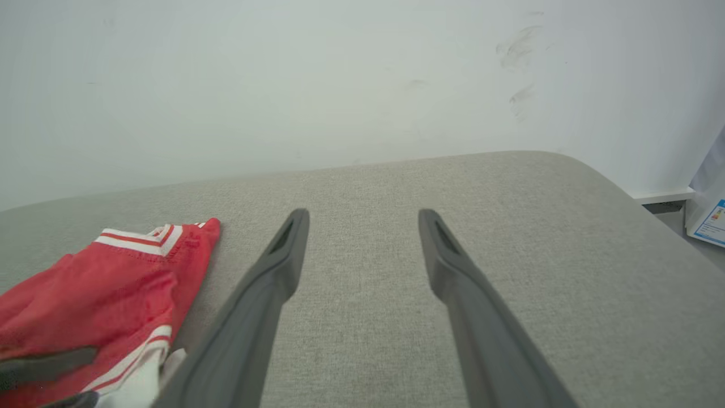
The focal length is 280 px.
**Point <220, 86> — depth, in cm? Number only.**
55

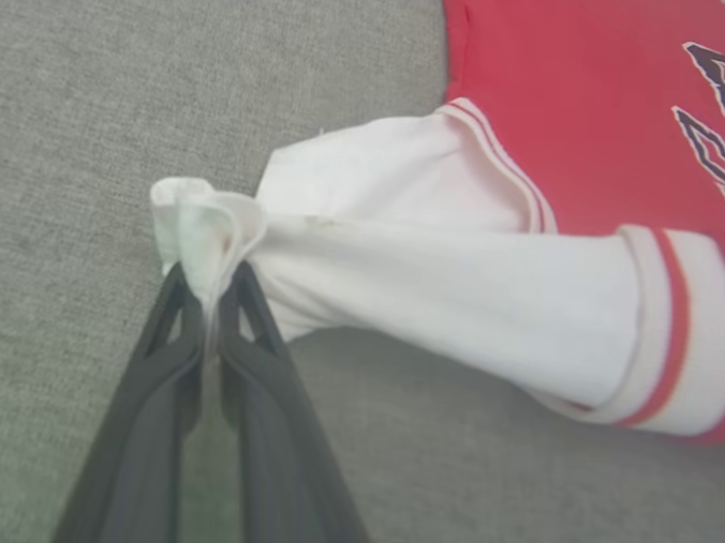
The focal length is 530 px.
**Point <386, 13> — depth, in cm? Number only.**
21

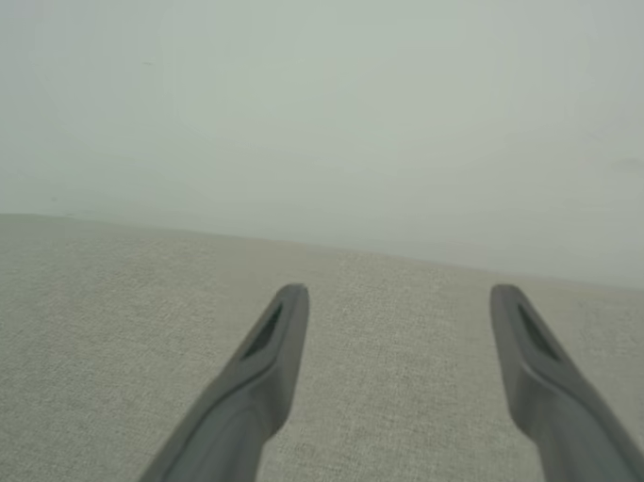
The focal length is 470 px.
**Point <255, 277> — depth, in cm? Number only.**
46

